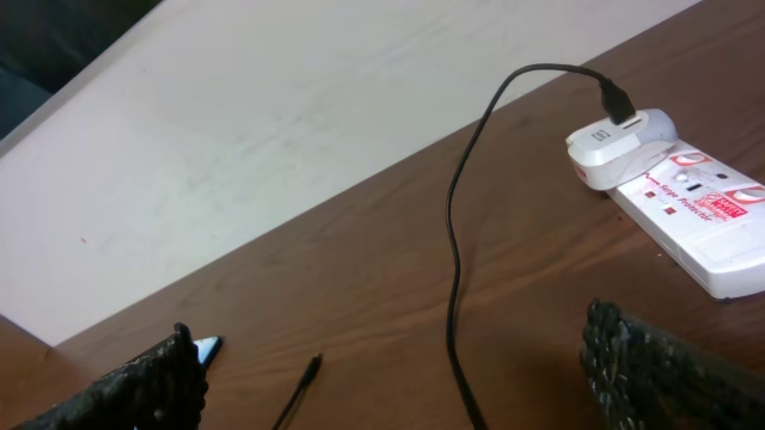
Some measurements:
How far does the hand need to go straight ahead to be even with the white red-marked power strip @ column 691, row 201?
Something like 15.6 centimetres.
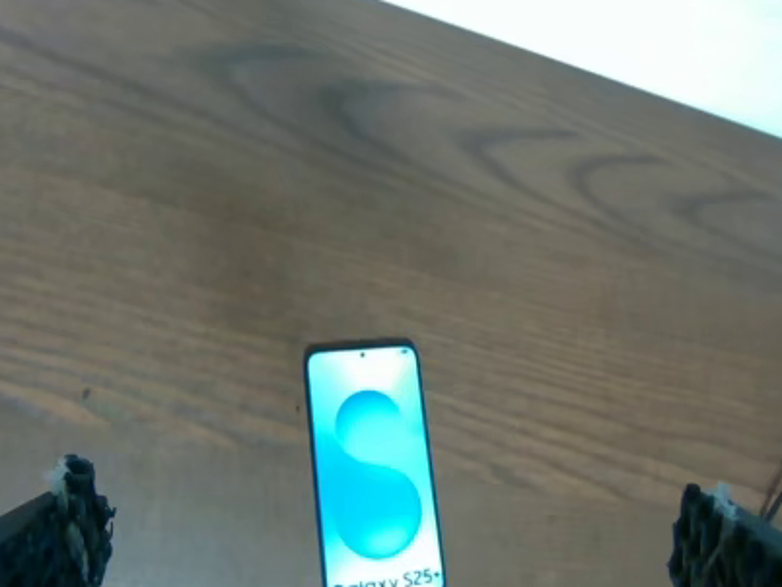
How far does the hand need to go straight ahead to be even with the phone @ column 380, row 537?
Something like 21.1 centimetres.
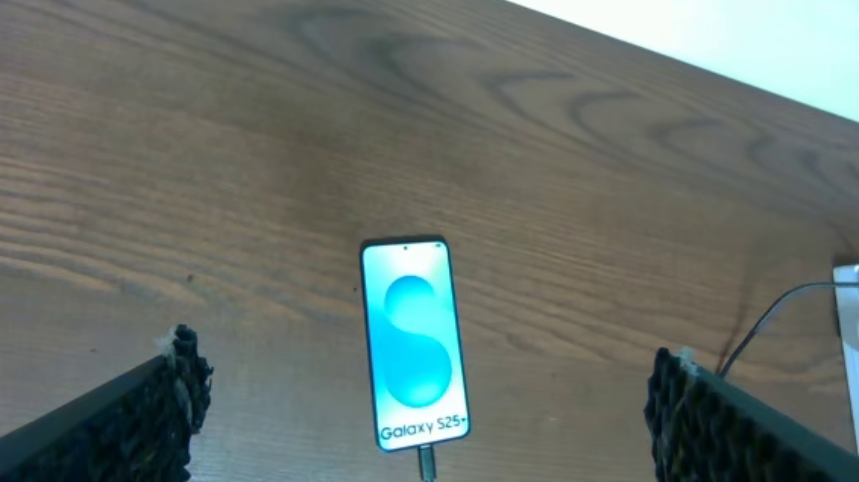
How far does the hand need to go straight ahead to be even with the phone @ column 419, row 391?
Something like 21.1 centimetres.
